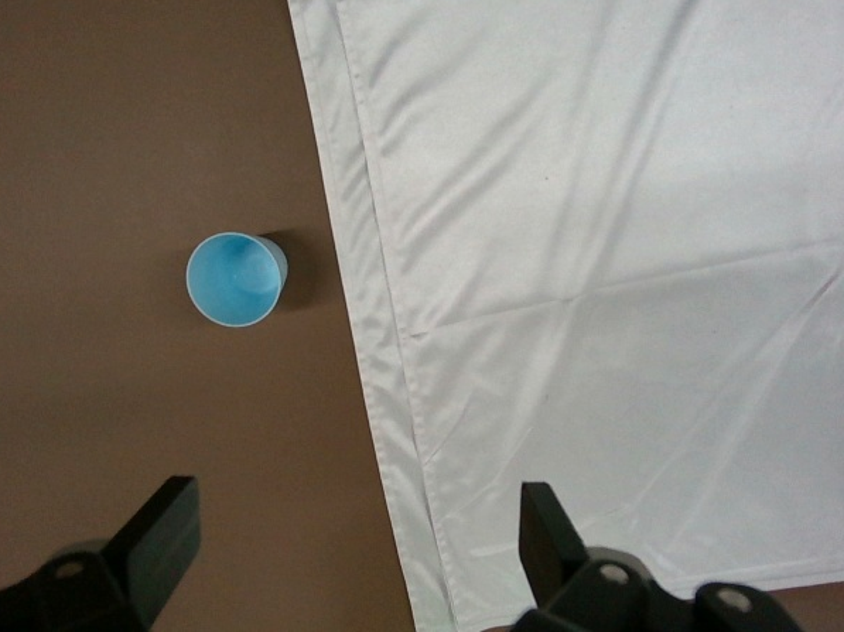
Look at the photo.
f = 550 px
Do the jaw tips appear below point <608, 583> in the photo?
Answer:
No.
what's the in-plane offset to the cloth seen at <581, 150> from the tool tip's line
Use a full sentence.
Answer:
The horizontal and vertical correction to target the cloth seen at <581, 150> is 17.9 cm to the right and 16.8 cm up.
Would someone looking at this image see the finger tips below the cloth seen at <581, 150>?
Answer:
Yes.
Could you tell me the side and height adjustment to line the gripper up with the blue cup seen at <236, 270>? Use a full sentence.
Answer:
Aiming the tool tip at the blue cup seen at <236, 270> without moving forward requires 14.2 cm to the left and 5.8 cm up.
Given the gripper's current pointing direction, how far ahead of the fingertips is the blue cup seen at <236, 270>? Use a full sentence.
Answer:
For the fingertips to be even with the blue cup seen at <236, 270>, the arm must advance 36.2 cm.
